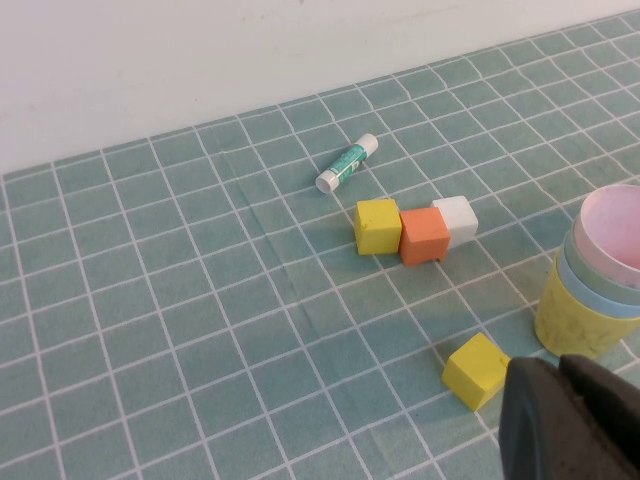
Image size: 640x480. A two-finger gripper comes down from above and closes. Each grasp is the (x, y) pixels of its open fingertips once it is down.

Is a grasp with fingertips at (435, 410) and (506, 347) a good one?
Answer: No

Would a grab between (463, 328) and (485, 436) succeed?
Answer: Yes

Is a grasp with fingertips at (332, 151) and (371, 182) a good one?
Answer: Yes

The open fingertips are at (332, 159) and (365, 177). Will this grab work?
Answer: Yes

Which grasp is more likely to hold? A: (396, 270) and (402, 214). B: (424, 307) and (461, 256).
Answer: A

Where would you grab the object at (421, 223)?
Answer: [[388, 278], [401, 205]]

